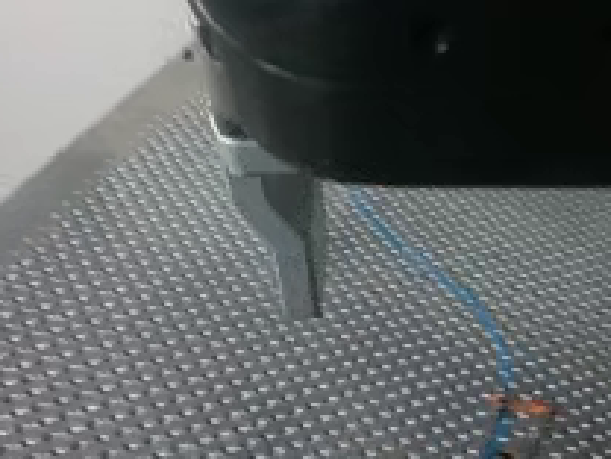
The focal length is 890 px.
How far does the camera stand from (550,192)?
934 millimetres

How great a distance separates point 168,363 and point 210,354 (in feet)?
0.101

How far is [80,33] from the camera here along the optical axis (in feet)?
5.687

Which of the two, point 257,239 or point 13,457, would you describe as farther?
point 257,239

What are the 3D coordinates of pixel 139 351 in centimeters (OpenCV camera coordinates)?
(-12.2, 9.0, 67.8)

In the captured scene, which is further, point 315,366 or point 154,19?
point 154,19

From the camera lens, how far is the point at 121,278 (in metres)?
0.744

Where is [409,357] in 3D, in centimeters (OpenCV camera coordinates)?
(8.2, 10.2, 70.2)

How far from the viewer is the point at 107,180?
2.803 feet

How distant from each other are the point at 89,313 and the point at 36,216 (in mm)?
136

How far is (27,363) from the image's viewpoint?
0.658 m

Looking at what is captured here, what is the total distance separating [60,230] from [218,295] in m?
0.152

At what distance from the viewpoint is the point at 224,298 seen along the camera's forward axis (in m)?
0.736

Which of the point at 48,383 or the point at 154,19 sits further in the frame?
the point at 154,19

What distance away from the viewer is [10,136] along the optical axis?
193.0 cm

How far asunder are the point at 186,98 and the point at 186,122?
54 millimetres

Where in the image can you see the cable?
[447,286]

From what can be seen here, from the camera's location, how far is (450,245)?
32.88 inches

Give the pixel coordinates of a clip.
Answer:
[521,407]
